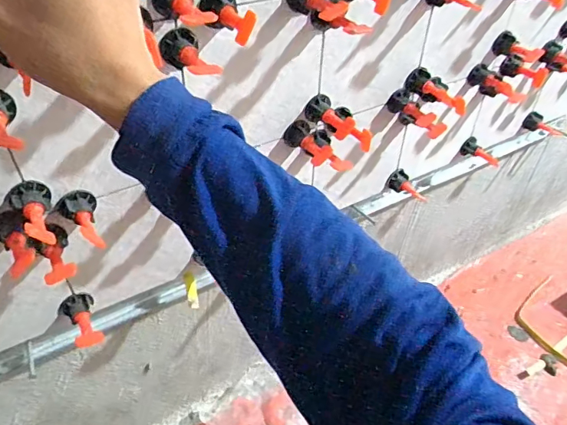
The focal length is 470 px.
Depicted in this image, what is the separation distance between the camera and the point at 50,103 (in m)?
0.37

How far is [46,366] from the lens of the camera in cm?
56.8

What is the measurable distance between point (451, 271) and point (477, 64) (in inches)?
22.39

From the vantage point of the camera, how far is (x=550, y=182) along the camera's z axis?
43.04 inches

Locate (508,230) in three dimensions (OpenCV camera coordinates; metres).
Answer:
(0.544, 0.044, 1.136)

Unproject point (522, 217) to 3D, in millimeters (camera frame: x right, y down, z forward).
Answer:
(582, 12, 1145)

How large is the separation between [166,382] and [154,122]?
586 millimetres

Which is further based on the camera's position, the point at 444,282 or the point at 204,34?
the point at 444,282

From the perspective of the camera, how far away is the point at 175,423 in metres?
0.80

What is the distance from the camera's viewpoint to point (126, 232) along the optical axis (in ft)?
1.59

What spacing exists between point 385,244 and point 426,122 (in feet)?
1.06

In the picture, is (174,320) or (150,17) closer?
(150,17)

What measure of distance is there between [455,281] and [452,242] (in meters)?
0.11

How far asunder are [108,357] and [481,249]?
2.805 feet

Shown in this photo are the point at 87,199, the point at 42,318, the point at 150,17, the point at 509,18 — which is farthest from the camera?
the point at 509,18

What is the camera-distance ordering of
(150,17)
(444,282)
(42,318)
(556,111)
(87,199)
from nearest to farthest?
(150,17) < (87,199) < (42,318) < (556,111) < (444,282)

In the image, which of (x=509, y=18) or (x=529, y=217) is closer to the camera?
(x=509, y=18)

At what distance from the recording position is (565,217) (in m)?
1.22

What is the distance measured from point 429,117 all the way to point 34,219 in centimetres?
43.7

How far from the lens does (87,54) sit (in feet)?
0.76

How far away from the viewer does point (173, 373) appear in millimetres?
724

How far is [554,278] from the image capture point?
109.4cm

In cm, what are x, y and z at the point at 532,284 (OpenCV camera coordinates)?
(57.0, 16.6, 107.3)
